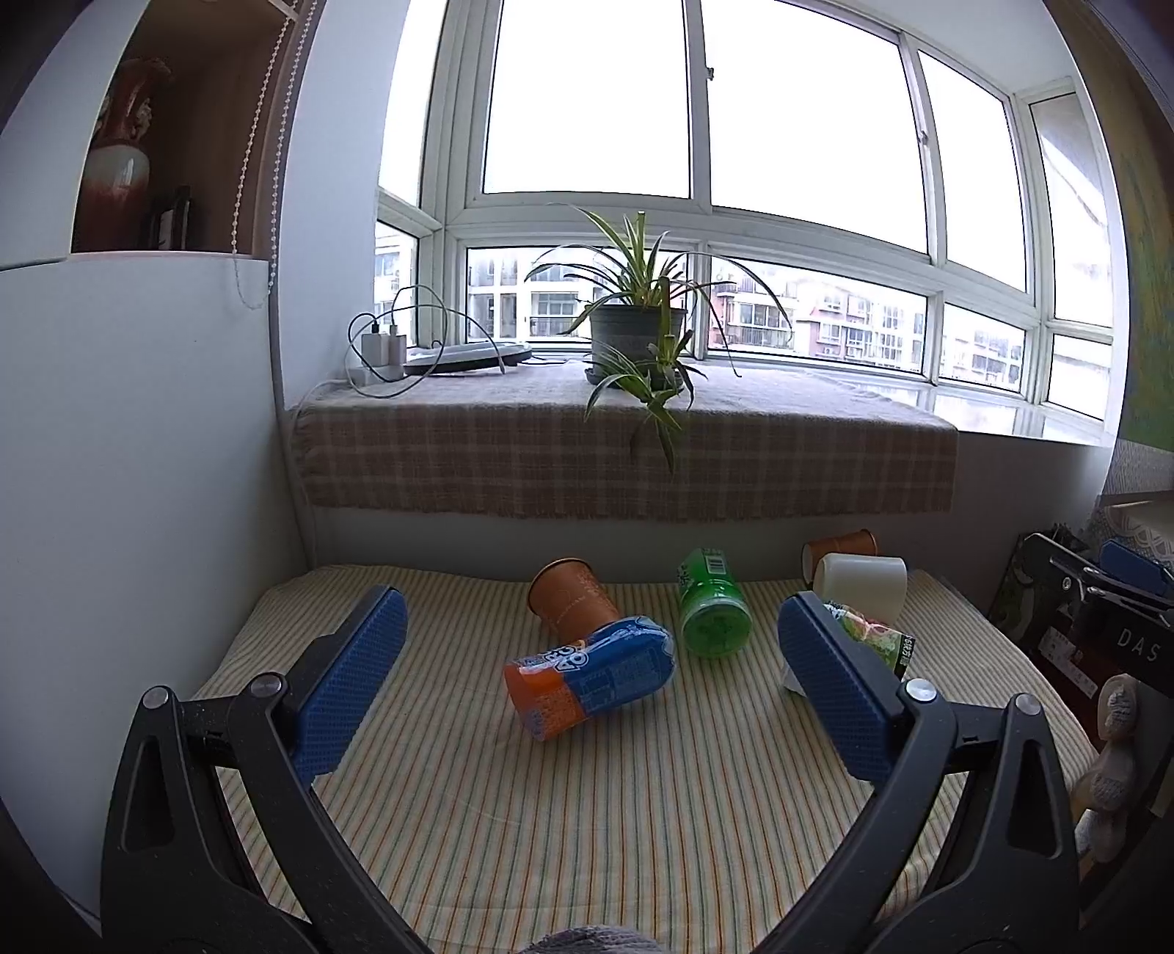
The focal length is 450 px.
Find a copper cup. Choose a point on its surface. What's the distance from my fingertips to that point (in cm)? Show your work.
Where the fingertips would meet: pixel (587, 585), depth ≈ 13.1 cm
Copper cup: pixel (564, 597), depth ≈ 38.4 cm
Ahead = object depth − fingertip depth = 38.4 − 13.1 = 25.3 cm
Right of the fingertips ≈ -2.0 cm
Down from the fingertips ≈ 7.9 cm
Distance = √(ahead² + right² + down²) = √(25.3² + (-2.0)² + 7.9²) = 26.6 cm
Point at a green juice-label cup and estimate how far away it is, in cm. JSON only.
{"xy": [715, 614], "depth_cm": 36.7}
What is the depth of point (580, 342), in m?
1.207
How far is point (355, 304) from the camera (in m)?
0.647
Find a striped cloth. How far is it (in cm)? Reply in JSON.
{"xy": [682, 816], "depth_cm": 22.6}
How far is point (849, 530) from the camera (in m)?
0.538
